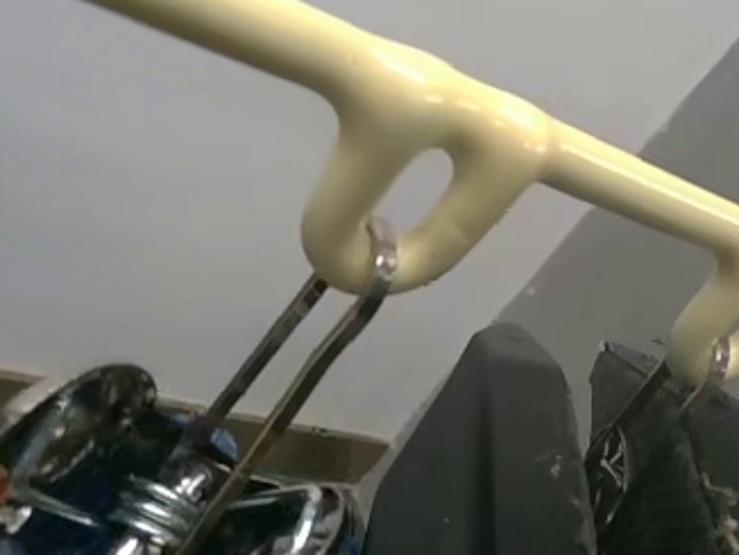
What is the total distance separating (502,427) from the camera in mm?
72

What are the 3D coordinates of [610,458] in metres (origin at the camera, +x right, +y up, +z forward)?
(0.022, -0.017, 0.079)

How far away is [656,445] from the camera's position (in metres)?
0.075

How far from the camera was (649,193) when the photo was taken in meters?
0.080

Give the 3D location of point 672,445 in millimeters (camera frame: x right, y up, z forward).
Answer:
(26, -14, 73)

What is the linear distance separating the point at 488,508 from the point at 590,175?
0.031 m

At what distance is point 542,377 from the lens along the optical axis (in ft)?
0.257

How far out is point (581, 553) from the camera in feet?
0.208

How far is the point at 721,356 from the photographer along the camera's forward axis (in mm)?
84

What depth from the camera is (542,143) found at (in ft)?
0.249

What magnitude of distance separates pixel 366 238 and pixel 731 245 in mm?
35

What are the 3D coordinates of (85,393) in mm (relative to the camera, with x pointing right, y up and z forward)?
(-37, -16, 124)

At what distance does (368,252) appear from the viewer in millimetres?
82

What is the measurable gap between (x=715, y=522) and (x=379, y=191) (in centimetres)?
3.9

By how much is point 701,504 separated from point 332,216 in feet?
0.129

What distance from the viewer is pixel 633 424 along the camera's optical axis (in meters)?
0.079
